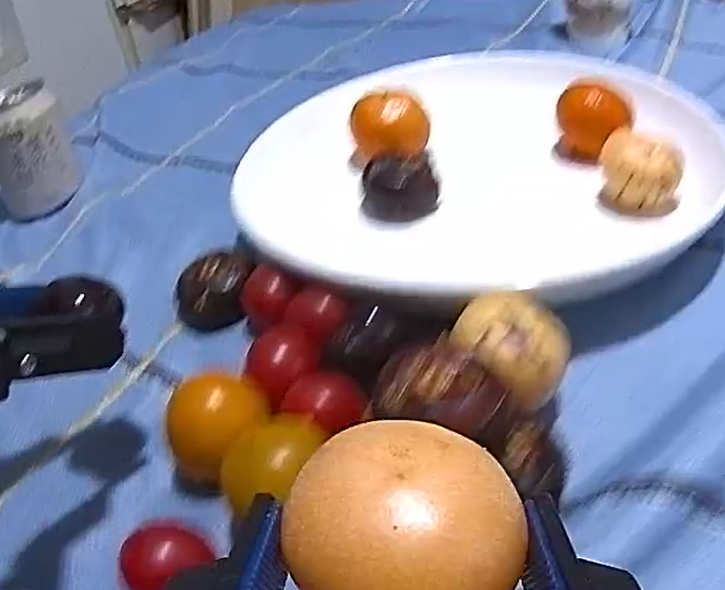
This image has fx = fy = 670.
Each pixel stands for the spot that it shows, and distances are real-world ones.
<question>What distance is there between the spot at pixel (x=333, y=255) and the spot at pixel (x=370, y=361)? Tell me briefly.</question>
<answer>approx 9.0 centimeters</answer>
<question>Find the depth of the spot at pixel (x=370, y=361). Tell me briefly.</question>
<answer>24.0 centimeters, roughly.</answer>
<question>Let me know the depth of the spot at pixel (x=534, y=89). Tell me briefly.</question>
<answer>I'd say 41.4 centimeters.</answer>
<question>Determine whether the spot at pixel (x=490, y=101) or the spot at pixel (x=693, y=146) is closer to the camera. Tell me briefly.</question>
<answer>The spot at pixel (x=693, y=146), by the look of it.</answer>
